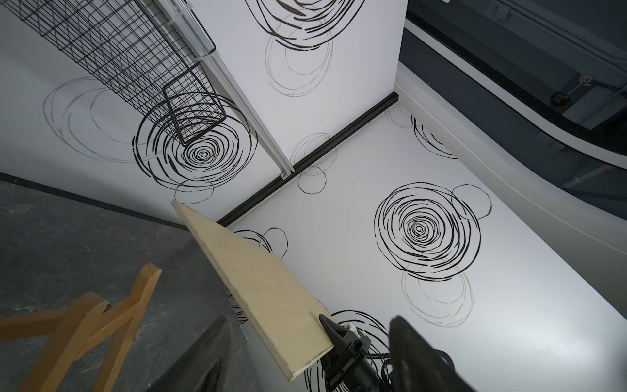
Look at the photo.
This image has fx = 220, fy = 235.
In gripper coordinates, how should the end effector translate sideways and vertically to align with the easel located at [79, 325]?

Left: 17.1 cm / down: 6.3 cm

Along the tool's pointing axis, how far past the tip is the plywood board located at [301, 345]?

11.5 cm

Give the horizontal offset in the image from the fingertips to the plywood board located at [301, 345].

Left: 1.3 cm

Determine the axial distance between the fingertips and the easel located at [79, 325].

4.2 cm

